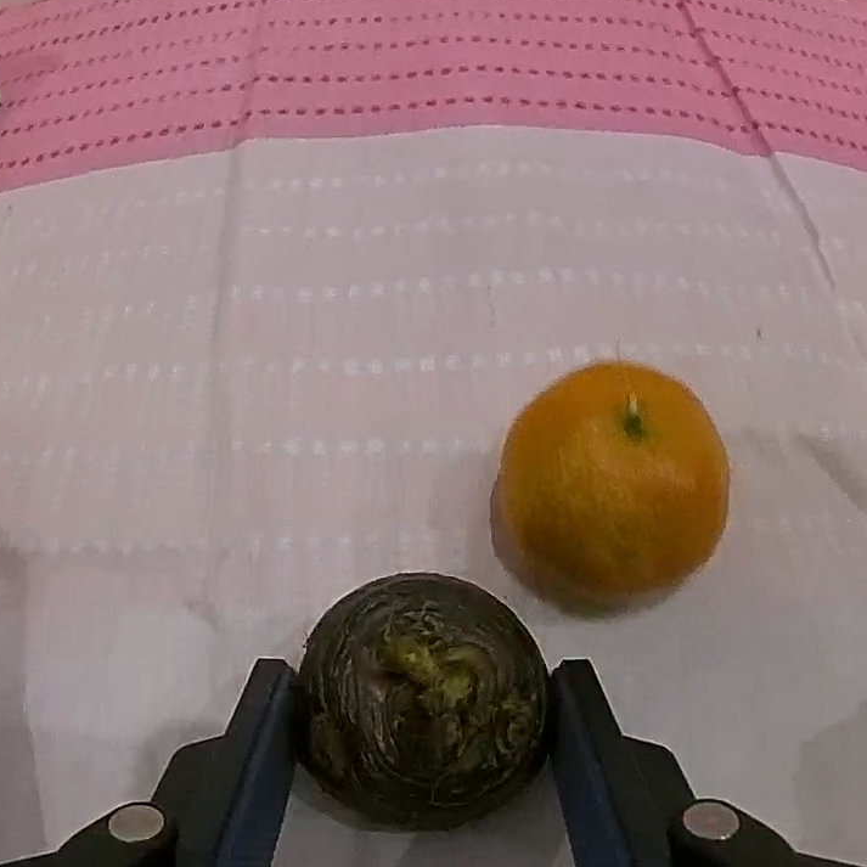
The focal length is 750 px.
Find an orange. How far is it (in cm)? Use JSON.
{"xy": [613, 502], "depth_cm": 10.9}
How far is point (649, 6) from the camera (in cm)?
22.9
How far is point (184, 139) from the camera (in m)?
0.195
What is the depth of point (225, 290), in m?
0.167
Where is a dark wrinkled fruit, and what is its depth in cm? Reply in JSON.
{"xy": [424, 721], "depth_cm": 9.9}
